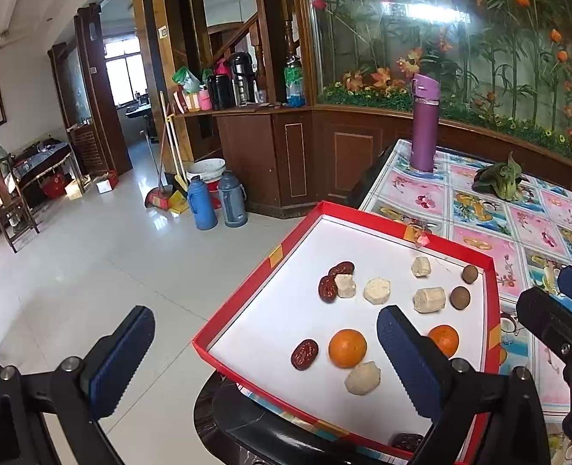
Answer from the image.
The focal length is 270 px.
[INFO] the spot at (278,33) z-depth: 1.28 metres
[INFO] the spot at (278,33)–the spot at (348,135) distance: 0.78 metres
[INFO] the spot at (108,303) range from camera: 1.22 metres
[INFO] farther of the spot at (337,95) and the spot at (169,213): the spot at (169,213)
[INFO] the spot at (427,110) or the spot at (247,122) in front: the spot at (427,110)
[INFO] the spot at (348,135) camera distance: 1.40 metres
